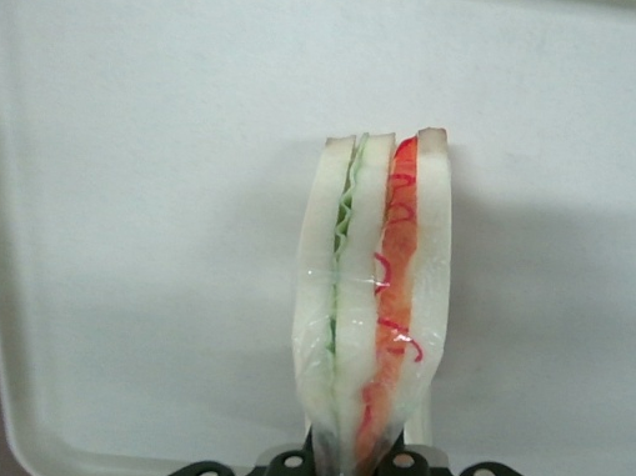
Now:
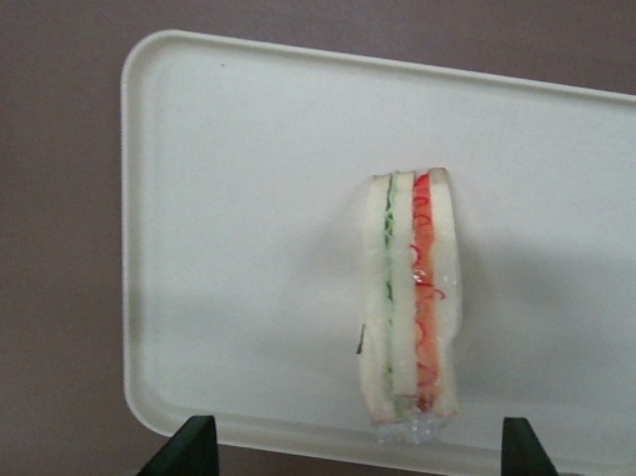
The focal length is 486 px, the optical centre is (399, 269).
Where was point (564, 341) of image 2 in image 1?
[605, 353]
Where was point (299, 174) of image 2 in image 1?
[232, 131]
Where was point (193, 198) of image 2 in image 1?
[80, 169]
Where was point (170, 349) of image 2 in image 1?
[71, 379]
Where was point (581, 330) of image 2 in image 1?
[628, 338]
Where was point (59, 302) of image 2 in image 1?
out of view
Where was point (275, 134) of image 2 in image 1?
[192, 72]
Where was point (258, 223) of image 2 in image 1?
[177, 203]
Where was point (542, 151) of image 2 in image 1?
[582, 91]
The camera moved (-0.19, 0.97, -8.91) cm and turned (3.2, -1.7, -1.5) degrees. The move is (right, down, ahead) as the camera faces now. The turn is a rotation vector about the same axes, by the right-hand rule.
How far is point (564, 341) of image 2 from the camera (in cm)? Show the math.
Same point in image 1: (605, 353)
Lens distortion: small
Without the rotation = (605, 353) rotated by (-3.2, 1.7, 1.5) degrees = (622, 388)
Shift in x = 622 − 564 = 58 px
Pixels from centre = 622 − 399 = 223 px
Depth = (focal length × move right − pixels from centre × move ahead) / shift = (486 × (-0.19) − 223 × (-8.91)) / 58 = (-92.34 − (-1986.93)) / 58 = 1894.59 / 58 = 32.7 cm
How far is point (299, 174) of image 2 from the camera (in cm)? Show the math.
Same point in image 1: (232, 131)
Lens distortion: small
Without the rotation = (232, 131) rotated by (-3.2, 1.7, 1.5) degrees = (253, 157)
Shift in x = 253 − 299 = -46 px
Pixels from centre = 253 − 399 = -146 px
Depth = (focal length × move right − pixels from centre × move ahead) / shift = (486 × (-0.19) − (-146) × (-8.91)) / (-46) = (-92.34 − 1300.86) / (-46) = -1393.2 / (-46) = 30.3 cm
